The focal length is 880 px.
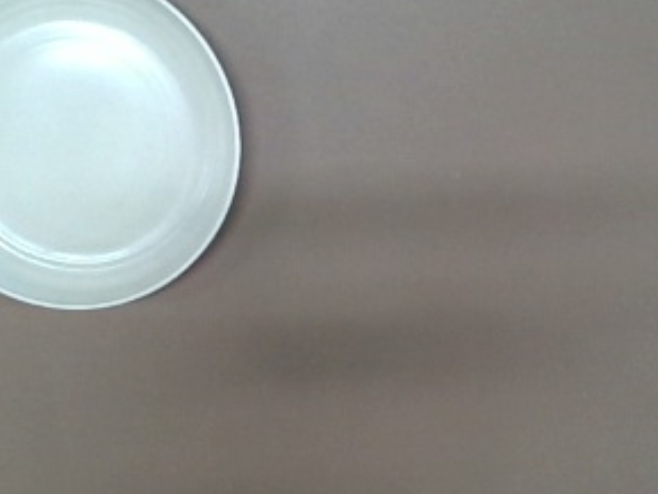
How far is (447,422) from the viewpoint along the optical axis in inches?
22.36

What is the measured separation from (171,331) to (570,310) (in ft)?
0.819

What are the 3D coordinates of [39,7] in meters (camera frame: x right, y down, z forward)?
(-0.165, -0.137, 0.502)

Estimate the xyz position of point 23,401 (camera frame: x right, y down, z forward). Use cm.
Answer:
(-19.6, 10.0, 56.5)

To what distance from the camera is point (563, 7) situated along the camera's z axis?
1.671 feet

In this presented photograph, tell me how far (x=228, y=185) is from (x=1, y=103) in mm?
143

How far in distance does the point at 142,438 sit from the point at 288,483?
0.099 meters

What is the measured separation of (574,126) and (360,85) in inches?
5.12

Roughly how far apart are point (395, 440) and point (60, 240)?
24.5 centimetres

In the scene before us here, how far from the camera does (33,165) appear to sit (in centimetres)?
52.4

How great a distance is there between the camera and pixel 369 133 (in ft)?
1.725

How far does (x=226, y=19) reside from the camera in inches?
20.10

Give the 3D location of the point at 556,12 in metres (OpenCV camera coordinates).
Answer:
(0.132, -0.136, 0.510)

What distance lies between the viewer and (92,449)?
0.573 metres

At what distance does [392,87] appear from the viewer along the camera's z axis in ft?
1.705

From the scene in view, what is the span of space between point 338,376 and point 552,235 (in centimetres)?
16.0

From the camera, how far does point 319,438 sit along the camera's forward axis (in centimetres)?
57.1

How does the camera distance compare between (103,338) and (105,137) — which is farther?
(103,338)

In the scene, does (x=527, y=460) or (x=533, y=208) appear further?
(x=527, y=460)

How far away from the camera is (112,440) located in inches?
22.49

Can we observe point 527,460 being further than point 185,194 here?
Yes
